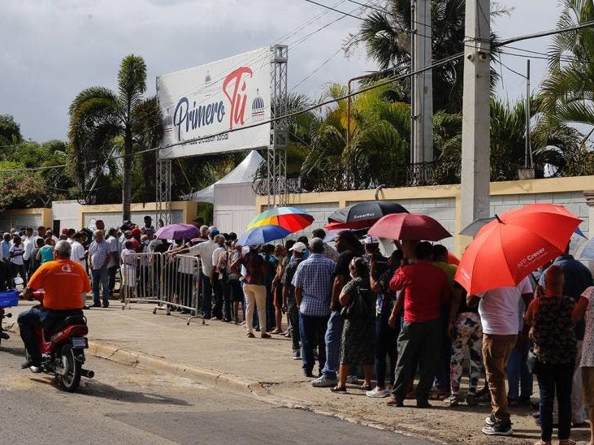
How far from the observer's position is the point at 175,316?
19.3 m

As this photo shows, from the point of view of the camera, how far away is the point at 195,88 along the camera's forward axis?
2774cm

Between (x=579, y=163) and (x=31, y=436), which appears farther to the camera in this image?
(x=579, y=163)

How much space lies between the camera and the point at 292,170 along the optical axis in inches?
1107

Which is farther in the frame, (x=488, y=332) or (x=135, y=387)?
(x=135, y=387)

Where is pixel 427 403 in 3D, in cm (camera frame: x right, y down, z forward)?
(150, 209, 1025)

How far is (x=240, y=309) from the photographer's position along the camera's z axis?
18531mm

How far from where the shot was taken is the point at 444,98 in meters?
28.3

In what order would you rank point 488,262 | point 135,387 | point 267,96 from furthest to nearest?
point 267,96 → point 135,387 → point 488,262

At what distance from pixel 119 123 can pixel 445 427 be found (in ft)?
87.1

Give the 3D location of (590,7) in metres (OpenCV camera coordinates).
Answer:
(5.29, -3.88, 15.77)

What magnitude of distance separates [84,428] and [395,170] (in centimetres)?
1189

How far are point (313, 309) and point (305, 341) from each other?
484 millimetres

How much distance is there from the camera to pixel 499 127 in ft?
58.3

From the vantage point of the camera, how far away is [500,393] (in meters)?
8.73

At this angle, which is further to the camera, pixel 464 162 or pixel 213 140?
pixel 213 140

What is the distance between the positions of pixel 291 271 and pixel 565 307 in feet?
20.4

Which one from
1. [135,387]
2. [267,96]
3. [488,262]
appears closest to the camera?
[488,262]

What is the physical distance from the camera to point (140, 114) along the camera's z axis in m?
32.3

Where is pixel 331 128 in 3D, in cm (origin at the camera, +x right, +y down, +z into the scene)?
(90, -247, 2340)

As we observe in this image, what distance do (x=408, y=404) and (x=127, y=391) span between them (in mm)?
3432

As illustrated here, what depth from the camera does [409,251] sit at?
33.8 ft

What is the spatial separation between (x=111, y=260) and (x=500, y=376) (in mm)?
13870
